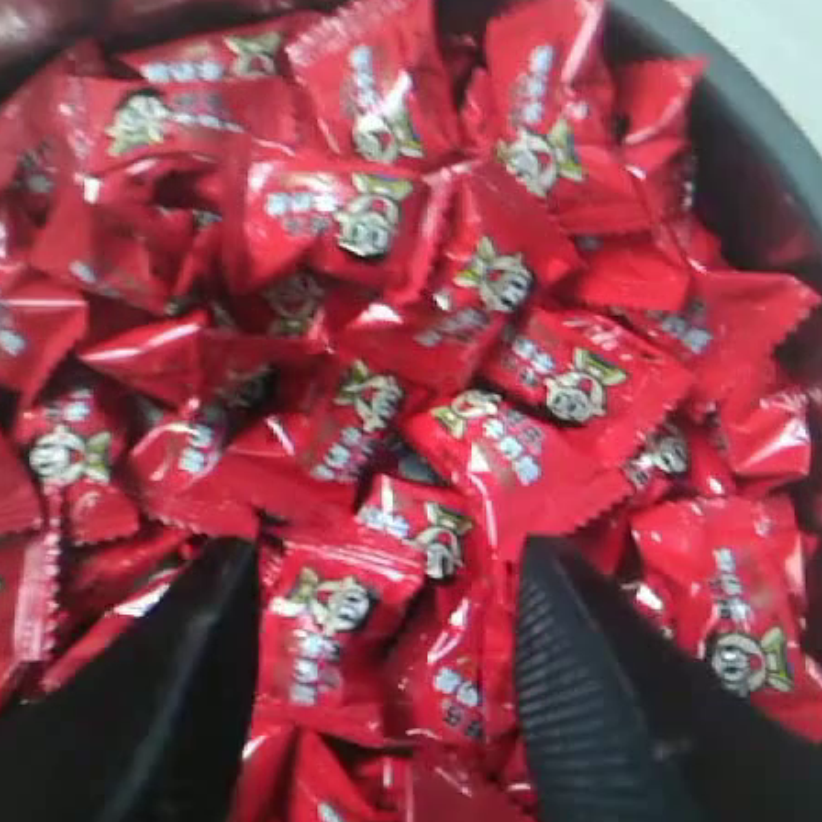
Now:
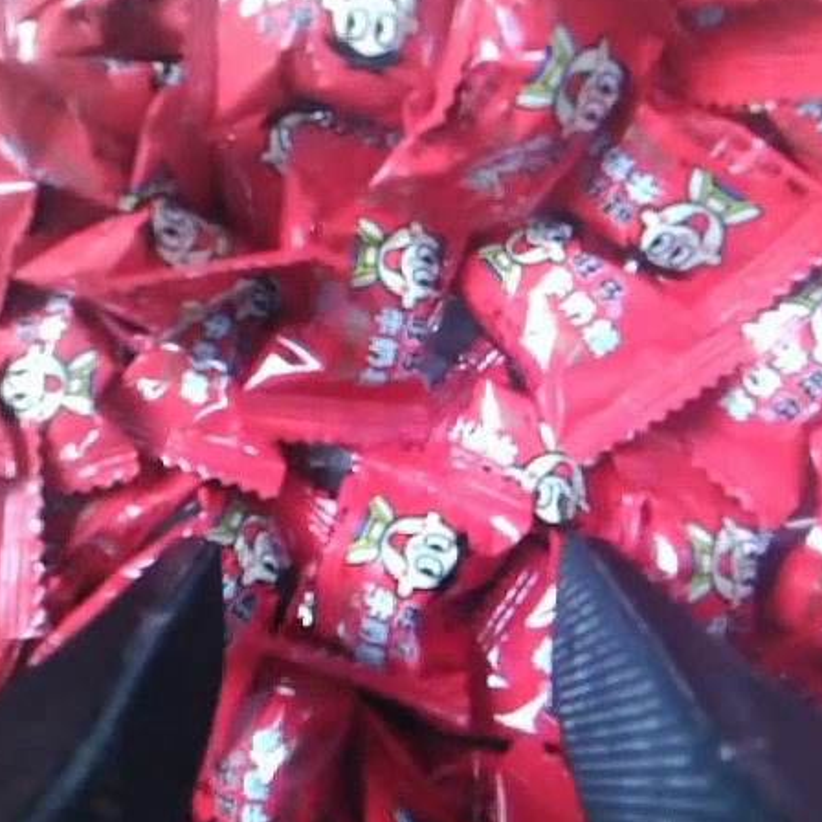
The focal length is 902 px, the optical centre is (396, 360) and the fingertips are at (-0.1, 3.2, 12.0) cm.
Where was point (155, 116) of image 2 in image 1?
[195, 248]
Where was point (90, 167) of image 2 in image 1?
[146, 282]
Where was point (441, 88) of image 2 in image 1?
[413, 274]
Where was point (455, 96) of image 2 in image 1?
[424, 280]
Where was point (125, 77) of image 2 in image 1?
[172, 220]
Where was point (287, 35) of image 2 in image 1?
[307, 238]
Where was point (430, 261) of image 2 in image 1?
[393, 404]
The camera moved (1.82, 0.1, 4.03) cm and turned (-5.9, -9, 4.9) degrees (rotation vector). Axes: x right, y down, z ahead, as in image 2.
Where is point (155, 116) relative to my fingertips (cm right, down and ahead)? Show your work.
In image 1: (195, 248)
Lens distortion: small
With the camera's turn undone = (195, 248) rotated by (5.9, 9, -4.9) degrees = (325, 167)
Shift in x = 325 - 155 = 170 px
Pixels from centre = 325 - 396 = -71 px
Depth = (focal length * move right - pixels from centre * move ahead) / shift = (902 * 1.82 - (-71) * 4.03) / 170 = (1641.64 - (-286.13)) / 170 = 1927.77 / 170 = 11.3 cm
Right of the camera = (x - centre x) * depth / focal length = (155 - 396) * 11.3 / 902 = -3.0 cm
Down from the camera = (y - centre y) * depth / focal length = (116 - 360) * 11.3 / 902 = -3.1 cm
From the fingertips = (right, down, depth) - fingertips = (-3.0, -3.1, 11.3) - (-0.1, 3.2, 12.0) = (-2.9, -6.3, -0.7) cm
If I closed now, would that point be between the fingertips? no
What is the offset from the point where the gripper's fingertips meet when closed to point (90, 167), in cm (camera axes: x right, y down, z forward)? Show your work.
In image 1: (146, 282)
Lens distortion: small
With the camera's turn undone = (146, 282) rotated by (5.9, 9, -4.9) degrees = (282, 207)
Shift in x = 282 - 90 = 192 px
Pixels from centre = 282 - 396 = -114 px
Depth = (focal length * move right - pixels from centre * move ahead) / shift = (902 * 1.82 - (-114) * 4.03) / 192 = (1641.64 - (-459.42)) / 192 = 2101.06 / 192 = 10.9 cm
Right of the camera = (x - centre x) * depth / focal length = (90 - 396) * 10.9 / 902 = -3.7 cm
Down from the camera = (y - centre y) * depth / focal length = (167 - 360) * 10.9 / 902 = -2.3 cm
From the fingertips = (right, down, depth) - fingertips = (-3.7, -2.3, 10.9) - (-0.1, 3.2, 12.0) = (-3.6, -5.5, -1.1) cm
If I closed now, would that point be between the fingertips? no
